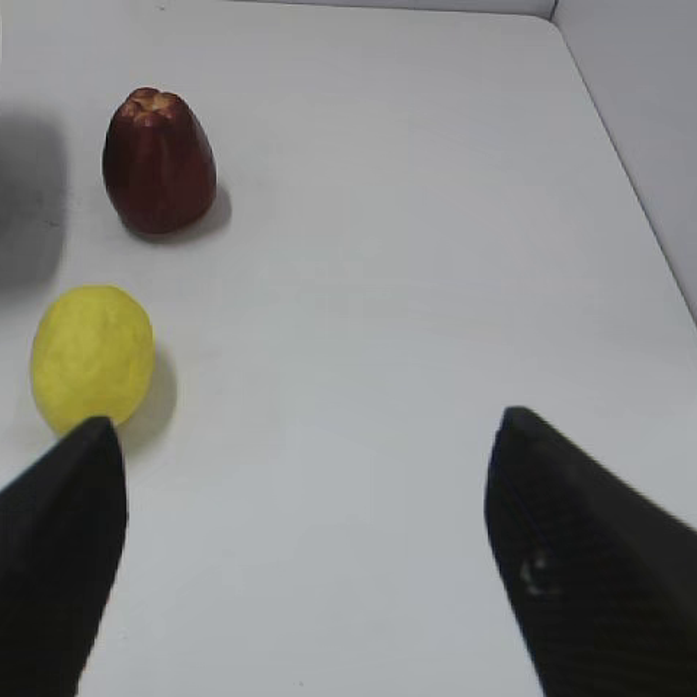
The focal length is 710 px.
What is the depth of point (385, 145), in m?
0.532
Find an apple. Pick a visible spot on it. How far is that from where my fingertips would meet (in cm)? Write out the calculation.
Where the fingertips would meet: at (311, 471), depth ≈ 12.1 cm
Apple: at (159, 163), depth ≈ 41.9 cm
Ahead = object depth - fingertip depth = 41.9 - 12.1 = 29.8 cm
Right of the fingertips ≈ -9.2 cm
Down from the fingertips ≈ -11.9 cm
Total distance = sqrt(ahead^2 + right^2 + down^2) = sqrt(29.8^2 + (-9.2)^2 + (-11.9)^2) = 33.4 cm
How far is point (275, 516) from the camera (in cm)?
34.7
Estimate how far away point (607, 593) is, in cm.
8.1
